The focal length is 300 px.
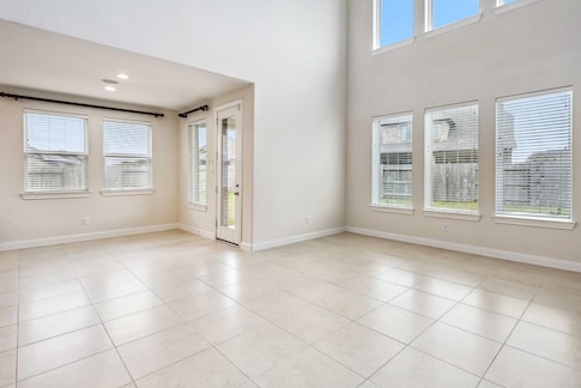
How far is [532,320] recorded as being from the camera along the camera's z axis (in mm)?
2434

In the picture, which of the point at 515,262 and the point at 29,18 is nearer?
the point at 29,18

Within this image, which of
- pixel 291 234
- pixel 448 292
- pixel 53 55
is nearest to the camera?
pixel 448 292

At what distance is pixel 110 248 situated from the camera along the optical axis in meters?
5.43

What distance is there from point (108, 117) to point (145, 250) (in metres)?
2.82

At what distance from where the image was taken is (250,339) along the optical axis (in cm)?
242

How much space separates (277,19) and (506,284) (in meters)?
4.98

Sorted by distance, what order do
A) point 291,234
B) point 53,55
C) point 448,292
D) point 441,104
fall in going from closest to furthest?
1. point 448,292
2. point 53,55
3. point 441,104
4. point 291,234

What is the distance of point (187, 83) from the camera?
15.7 ft

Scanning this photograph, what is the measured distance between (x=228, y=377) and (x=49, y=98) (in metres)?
5.82

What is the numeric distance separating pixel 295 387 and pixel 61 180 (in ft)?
19.1

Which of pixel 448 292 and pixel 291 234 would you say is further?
pixel 291 234

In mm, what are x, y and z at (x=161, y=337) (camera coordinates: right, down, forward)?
(-963, 1080, 2537)

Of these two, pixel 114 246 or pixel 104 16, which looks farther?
pixel 114 246

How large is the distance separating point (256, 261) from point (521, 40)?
4822mm

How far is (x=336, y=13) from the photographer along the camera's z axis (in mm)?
5805

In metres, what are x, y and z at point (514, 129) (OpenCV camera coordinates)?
(3.18, -0.91, 3.90)

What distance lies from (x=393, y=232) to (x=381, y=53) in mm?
3399

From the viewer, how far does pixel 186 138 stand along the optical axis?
681 cm

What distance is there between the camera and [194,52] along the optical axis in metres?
4.07

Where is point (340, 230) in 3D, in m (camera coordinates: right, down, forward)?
(1.09, 0.73, 6.27)

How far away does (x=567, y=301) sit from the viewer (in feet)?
8.93

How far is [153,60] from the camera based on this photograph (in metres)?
3.88
